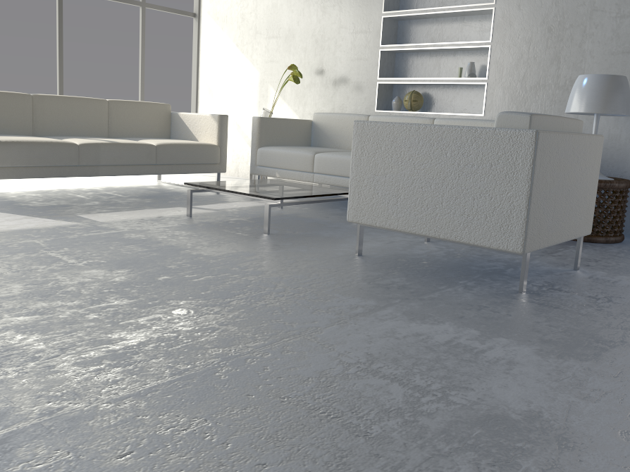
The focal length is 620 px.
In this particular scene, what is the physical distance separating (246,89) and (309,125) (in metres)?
1.12

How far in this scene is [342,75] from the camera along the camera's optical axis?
16.9ft

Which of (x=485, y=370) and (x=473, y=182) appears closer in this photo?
(x=485, y=370)

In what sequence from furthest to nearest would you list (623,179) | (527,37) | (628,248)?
(527,37) > (623,179) > (628,248)

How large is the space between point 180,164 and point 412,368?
10.8ft

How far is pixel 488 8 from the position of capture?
428 cm

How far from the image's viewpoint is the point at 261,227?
335 centimetres

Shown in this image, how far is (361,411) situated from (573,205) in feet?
5.40

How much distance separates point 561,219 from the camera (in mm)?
2452

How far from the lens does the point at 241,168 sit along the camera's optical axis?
6068mm

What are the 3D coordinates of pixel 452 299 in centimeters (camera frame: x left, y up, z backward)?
(-47, -22, -217)

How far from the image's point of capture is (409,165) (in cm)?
248

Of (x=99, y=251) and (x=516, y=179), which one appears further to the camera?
(x=99, y=251)

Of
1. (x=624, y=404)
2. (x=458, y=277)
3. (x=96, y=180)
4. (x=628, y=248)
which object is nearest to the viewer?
(x=624, y=404)

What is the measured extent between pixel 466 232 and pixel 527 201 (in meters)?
0.26

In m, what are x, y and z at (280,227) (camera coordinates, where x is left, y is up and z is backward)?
(0.19, 0.05, -3.41)

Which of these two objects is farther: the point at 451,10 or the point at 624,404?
the point at 451,10

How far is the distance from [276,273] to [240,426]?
121 cm

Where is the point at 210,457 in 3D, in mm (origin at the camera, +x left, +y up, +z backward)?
(179, -379, -1075)

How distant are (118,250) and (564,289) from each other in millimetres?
1793

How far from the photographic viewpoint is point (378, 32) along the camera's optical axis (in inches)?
193

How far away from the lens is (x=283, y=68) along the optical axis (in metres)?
5.58

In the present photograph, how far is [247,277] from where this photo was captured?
230 centimetres
